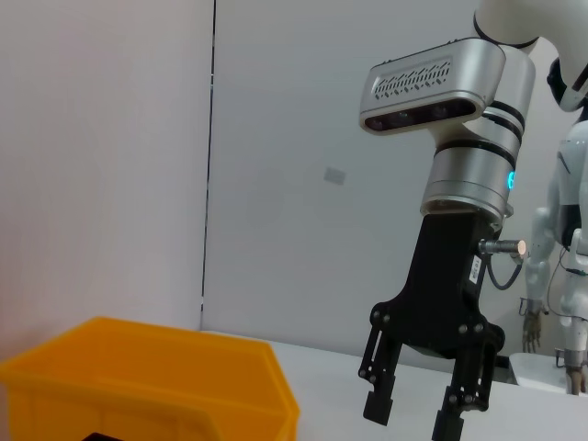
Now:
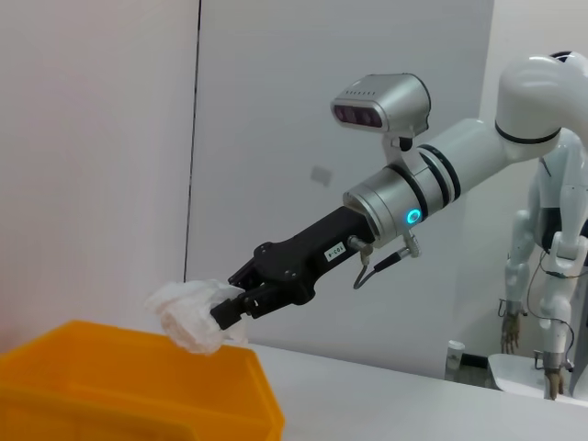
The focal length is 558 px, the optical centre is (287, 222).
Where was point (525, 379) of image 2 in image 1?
[547, 378]
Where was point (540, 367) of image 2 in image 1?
[562, 365]
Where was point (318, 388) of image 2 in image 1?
[334, 382]
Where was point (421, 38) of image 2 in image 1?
[431, 38]
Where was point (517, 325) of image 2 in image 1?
[538, 324]
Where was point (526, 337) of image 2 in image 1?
[547, 335]
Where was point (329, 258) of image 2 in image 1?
moved
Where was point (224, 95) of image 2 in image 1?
[239, 98]
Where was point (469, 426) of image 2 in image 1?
[483, 419]
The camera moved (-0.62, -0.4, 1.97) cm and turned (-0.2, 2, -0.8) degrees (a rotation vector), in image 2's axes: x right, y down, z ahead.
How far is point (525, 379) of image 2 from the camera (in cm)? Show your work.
Match in image 1: (547, 378)
Lens distortion: small
Corrected for the turn = (547, 378) rotated by (0.2, -2, 0.8) degrees = (521, 377)
Disparity in x = 521 - 525 = -4 px, too small to triangulate
Depth by eye ≈ 199.4 cm
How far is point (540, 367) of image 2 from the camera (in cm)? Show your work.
Match in image 1: (562, 365)
Lens distortion: small
Corrected for the turn = (562, 365) rotated by (0.2, -2, 0.8) degrees = (536, 364)
Disparity in x = 536 - 540 = -4 px, too small to triangulate
Depth by eye ≈ 193.6 cm
